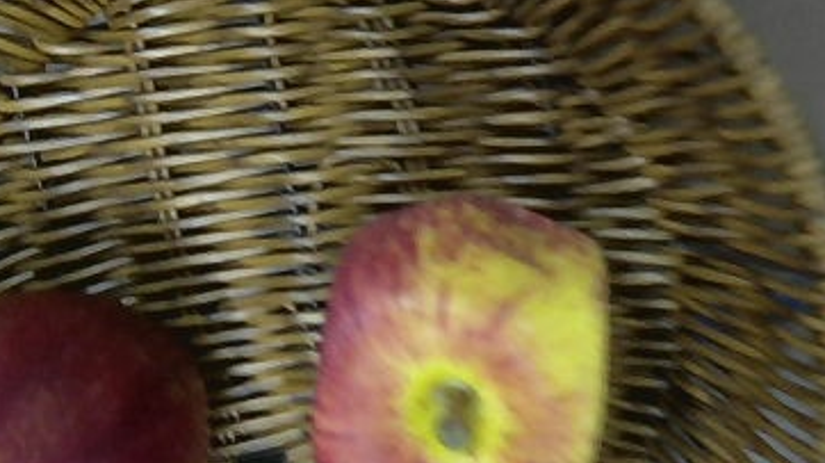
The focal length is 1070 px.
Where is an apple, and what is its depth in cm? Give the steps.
Location: (466, 331)
Edge pixels: (319, 354), (604, 389)
Size in the image = sqrt((604 - 319)^2 + (389 - 354)^2) = 287 px
True size ≈ 5.9 cm
Depth = focal length * true size / size in the image = 1070 * 5.9 / 287 = 22.0 cm
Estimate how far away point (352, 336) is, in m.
0.217
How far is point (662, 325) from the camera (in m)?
0.274
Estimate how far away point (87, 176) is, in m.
0.274
